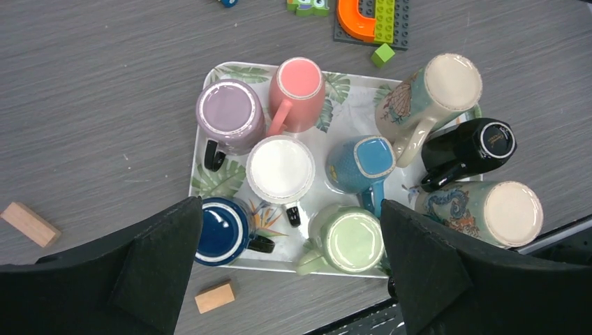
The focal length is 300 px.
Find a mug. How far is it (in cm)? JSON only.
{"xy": [436, 94], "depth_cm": 34.9}
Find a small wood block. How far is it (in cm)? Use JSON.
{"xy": [19, 216], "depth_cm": 41.2}
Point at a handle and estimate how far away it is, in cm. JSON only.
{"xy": [214, 156], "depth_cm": 40.3}
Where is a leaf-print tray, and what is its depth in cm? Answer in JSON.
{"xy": [354, 94], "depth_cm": 48.8}
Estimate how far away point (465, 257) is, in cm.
7.7
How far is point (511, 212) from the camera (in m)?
0.339
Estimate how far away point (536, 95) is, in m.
0.523
